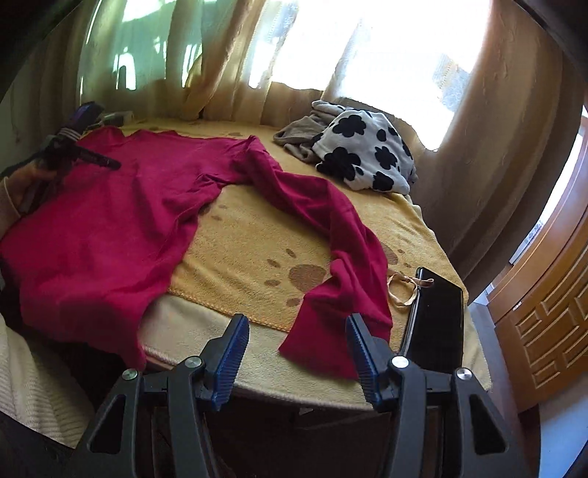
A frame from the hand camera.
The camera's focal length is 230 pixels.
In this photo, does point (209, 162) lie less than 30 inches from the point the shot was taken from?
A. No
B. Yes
B.
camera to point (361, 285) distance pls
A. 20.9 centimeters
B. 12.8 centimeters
A.
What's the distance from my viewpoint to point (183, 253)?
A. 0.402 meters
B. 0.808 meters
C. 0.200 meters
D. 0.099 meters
C.
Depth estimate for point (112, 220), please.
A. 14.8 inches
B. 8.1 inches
B.
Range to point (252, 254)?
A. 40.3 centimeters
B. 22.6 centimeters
B.
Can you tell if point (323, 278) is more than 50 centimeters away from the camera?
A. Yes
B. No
B.
